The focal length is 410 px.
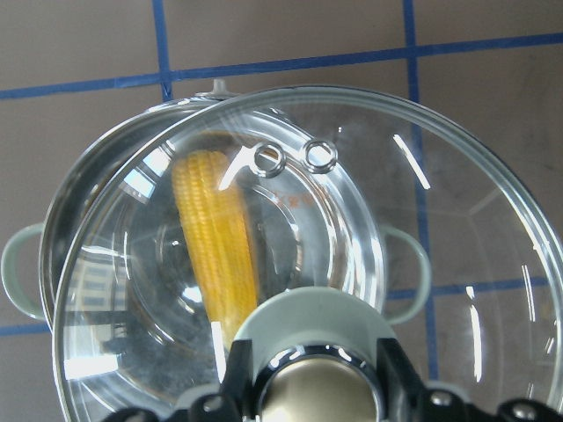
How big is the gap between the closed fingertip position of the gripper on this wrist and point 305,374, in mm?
25

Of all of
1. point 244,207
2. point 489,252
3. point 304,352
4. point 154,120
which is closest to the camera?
point 304,352

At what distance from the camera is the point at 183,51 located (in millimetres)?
407

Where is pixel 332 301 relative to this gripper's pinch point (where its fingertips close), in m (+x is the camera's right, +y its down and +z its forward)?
(0.007, -0.023, 0.001)

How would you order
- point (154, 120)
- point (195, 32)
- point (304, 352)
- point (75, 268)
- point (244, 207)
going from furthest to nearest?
point (195, 32) → point (154, 120) → point (244, 207) → point (75, 268) → point (304, 352)

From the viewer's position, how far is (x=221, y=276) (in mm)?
277

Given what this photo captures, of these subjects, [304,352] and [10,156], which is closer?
[304,352]

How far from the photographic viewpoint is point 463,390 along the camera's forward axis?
38.3 cm

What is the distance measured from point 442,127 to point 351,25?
24.2cm

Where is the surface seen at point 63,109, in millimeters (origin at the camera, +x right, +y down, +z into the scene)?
(-227, -101, 413)

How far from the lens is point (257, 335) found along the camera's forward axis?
157 mm

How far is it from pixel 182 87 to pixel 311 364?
0.343 meters

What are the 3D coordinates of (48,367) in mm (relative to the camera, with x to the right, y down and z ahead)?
(-259, 173, 440)

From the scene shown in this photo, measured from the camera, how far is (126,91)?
1.348ft

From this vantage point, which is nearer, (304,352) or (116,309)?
(304,352)

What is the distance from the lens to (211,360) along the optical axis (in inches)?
10.39

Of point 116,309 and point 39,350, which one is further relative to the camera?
point 39,350

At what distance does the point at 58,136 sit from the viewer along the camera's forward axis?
416 mm

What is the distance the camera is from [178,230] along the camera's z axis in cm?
26.1

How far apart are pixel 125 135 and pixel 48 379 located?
30.7 centimetres

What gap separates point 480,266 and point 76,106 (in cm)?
43.0

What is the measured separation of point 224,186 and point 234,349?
0.425 feet

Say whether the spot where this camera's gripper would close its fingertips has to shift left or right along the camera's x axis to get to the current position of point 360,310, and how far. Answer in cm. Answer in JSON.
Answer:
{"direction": "right", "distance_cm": 1.8}

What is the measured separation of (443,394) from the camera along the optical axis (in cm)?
11.0

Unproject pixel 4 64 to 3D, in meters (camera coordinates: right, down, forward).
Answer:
(-0.286, -0.146, 0.409)

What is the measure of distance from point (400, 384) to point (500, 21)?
0.409 m

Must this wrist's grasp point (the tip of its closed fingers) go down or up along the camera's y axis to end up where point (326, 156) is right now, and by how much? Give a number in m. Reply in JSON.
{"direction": "up", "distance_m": 0.091}
